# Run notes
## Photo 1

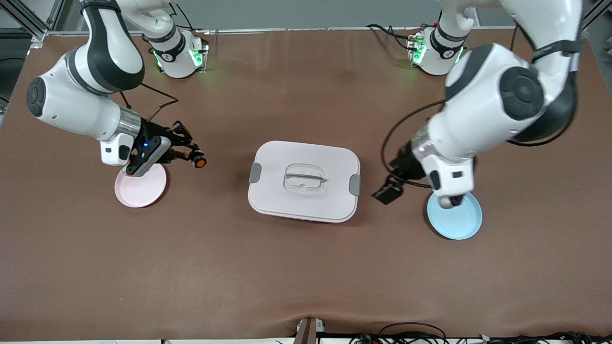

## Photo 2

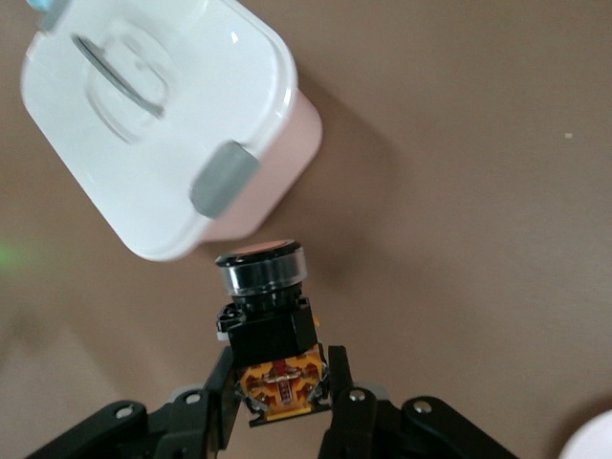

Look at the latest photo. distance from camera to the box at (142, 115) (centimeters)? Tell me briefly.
Looks like 35.1 centimeters.
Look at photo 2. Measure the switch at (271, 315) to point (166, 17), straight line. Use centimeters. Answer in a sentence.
That's roughly 33.4 centimeters.
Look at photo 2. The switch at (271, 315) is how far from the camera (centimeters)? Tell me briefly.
13.7 centimeters, roughly.
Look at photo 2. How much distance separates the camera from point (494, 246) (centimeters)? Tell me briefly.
Depth: 36.0 centimeters.
